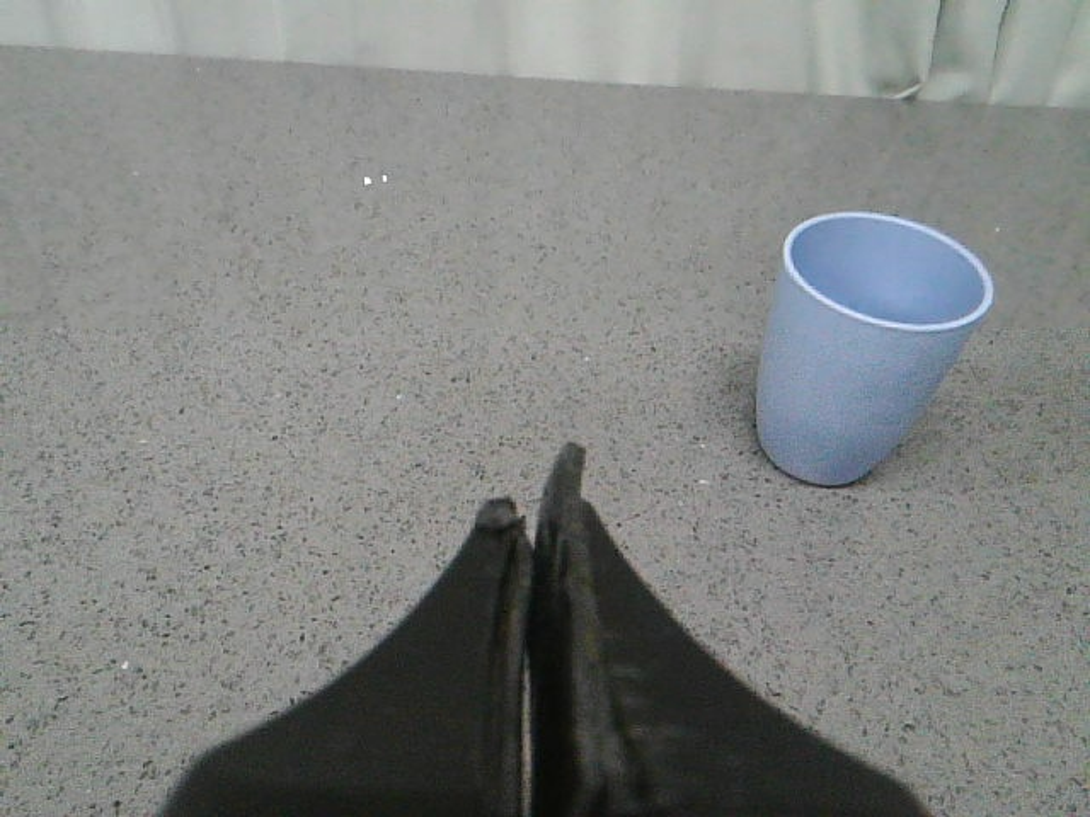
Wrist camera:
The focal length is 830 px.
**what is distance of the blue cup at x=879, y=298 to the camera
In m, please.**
0.37

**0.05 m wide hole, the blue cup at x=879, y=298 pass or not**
no

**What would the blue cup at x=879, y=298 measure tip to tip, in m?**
0.12

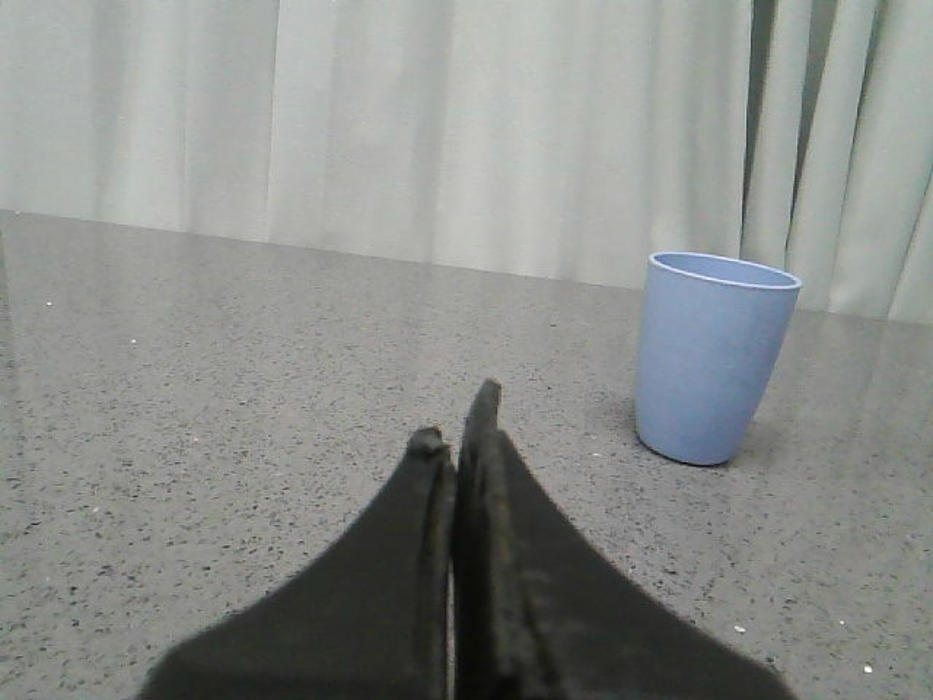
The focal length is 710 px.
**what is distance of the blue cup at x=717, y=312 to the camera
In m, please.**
0.36

